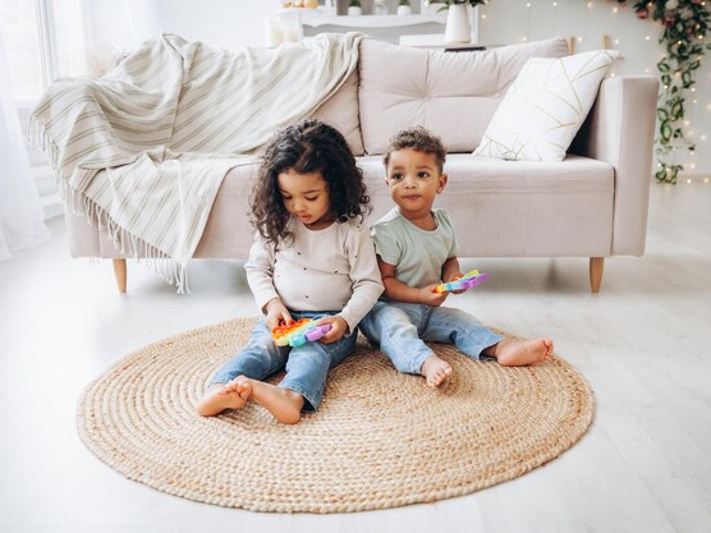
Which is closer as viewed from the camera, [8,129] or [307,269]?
[307,269]

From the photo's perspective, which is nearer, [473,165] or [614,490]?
[614,490]

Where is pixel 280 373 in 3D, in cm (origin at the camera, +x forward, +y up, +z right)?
(139, -22, -15)

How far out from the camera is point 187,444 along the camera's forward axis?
3.62 ft

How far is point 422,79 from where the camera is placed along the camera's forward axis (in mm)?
2482

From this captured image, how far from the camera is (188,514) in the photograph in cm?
93

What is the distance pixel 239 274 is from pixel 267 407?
3.92ft

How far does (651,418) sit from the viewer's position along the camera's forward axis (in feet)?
3.87

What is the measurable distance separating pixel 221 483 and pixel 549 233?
1289 millimetres

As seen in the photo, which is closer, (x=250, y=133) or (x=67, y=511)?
(x=67, y=511)

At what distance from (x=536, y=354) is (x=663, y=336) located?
0.43m

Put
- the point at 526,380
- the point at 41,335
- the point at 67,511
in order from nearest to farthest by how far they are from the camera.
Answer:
the point at 67,511, the point at 526,380, the point at 41,335

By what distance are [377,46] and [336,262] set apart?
1.32m

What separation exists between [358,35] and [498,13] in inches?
101

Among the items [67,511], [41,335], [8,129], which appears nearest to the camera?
[67,511]

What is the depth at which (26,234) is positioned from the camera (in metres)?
2.72

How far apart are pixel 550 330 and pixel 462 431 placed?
0.65 metres

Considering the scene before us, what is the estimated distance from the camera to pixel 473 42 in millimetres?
4448

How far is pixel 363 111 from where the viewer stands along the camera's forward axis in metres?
2.47

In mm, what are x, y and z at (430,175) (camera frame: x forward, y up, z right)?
(1580, 215, 177)

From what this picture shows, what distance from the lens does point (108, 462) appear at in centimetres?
106

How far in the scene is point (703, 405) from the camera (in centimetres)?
123

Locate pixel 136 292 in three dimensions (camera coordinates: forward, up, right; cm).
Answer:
(209, -8, -68)
